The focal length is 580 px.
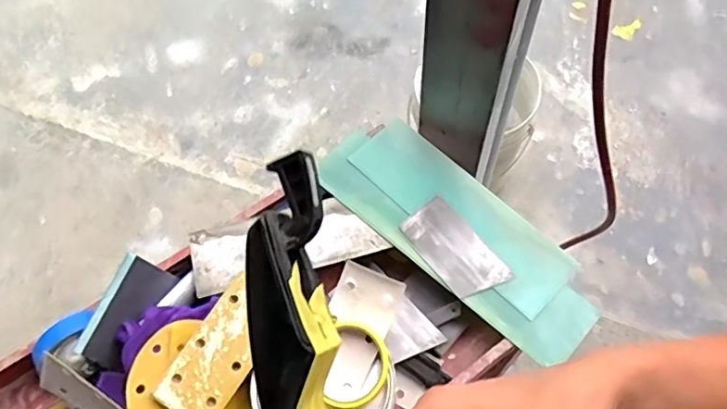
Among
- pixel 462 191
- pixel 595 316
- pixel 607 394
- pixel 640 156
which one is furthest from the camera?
pixel 640 156

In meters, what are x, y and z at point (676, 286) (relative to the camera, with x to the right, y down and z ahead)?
(0.804, 0.211, 1.467)

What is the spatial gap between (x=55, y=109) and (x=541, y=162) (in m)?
1.476

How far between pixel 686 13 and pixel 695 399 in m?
2.047

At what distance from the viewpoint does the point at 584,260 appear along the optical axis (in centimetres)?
149.7

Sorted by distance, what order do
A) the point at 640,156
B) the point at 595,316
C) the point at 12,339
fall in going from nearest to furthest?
the point at 595,316, the point at 12,339, the point at 640,156

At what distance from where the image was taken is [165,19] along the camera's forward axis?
1.978 meters

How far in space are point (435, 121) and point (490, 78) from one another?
133 mm

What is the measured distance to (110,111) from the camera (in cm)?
179.2

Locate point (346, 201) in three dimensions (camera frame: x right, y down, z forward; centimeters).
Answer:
(-2.2, -0.4, 75.5)

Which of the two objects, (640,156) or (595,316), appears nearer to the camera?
(595,316)

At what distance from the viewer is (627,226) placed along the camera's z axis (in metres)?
1.545

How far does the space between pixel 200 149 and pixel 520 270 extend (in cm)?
123.9

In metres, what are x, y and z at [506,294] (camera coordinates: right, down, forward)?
(0.171, 0.108, 0.690)

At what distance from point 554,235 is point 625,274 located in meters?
0.214

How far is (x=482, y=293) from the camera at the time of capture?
68.8cm

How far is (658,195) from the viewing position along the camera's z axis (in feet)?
5.216

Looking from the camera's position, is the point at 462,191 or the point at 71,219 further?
the point at 71,219

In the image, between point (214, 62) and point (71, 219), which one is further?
point (214, 62)

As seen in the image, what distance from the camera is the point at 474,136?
0.769 m

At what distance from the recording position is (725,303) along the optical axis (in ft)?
4.848

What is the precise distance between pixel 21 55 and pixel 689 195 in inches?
83.20

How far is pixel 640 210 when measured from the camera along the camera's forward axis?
5.130 feet
